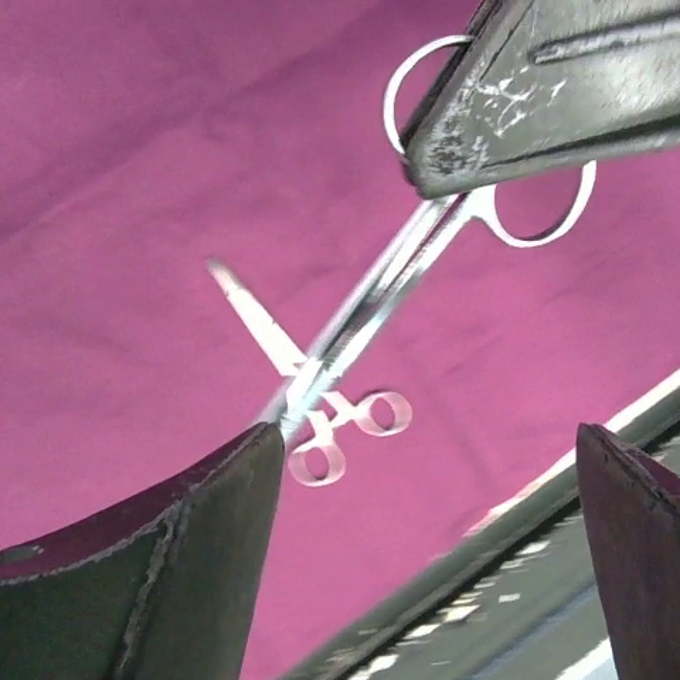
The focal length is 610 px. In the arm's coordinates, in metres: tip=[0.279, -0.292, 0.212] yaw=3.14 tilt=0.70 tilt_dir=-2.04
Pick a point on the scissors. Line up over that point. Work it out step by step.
Scissors: pixel (284, 353)
Where the gripper would land: (296, 289)
Offset right in the picture ≈ -0.009 m
Offset up in the picture ≈ -0.035 m
Picture right, in the arm's axes = (cos(yaw), sin(yaw)) = (cos(3.14), sin(3.14)) = (-1.000, 0.002)
Picture up, in the arm's axes = (-sin(yaw), cos(yaw)) = (-0.002, -1.000)
Move = offset right * picture right + offset up * picture up = -0.009 * (-1.000, 0.002) + (-0.035) * (-0.002, -1.000) = (0.009, 0.035) m
Target = tip + move = (0.279, -0.292) + (0.009, 0.035) = (0.288, -0.257) m
Distance to move = sqrt(0.009^2 + 0.035^2) = 0.036 m
Lined up before the move (within 0.02 m)? 0.036 >= 0.02, so no
